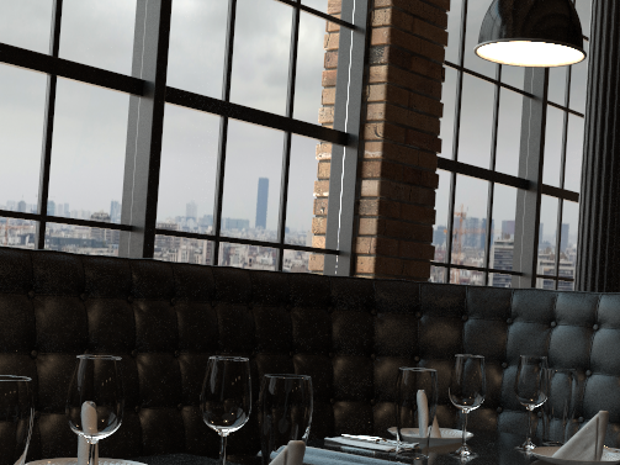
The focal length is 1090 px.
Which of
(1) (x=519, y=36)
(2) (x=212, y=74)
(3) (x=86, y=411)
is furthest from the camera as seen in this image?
(2) (x=212, y=74)

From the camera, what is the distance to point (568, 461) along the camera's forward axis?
252 cm

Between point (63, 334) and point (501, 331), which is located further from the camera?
point (501, 331)

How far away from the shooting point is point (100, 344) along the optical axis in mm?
3419

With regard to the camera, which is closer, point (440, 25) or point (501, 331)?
point (501, 331)

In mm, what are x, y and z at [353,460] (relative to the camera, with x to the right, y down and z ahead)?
(100, 532, 2539)

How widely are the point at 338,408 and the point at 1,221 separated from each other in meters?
1.36

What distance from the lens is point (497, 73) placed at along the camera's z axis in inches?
245

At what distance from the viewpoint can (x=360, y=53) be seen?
520 centimetres

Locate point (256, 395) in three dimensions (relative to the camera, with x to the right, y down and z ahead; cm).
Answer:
(-18, 58, 389)

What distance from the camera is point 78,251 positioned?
410 cm

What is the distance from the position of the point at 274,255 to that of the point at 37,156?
49.3 inches

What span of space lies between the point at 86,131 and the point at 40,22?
410 millimetres

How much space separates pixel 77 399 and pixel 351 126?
354 cm

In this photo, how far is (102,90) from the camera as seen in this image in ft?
13.7

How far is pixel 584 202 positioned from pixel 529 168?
1.97 meters

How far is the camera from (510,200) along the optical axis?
637cm

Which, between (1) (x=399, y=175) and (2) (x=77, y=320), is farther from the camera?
(1) (x=399, y=175)

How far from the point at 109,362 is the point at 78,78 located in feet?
8.02

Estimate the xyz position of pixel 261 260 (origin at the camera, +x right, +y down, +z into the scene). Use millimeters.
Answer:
(-205, 125, 4810)

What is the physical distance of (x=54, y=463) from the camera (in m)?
2.16

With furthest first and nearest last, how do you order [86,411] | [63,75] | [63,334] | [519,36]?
1. [63,75]
2. [63,334]
3. [519,36]
4. [86,411]

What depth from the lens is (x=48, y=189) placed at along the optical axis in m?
4.00
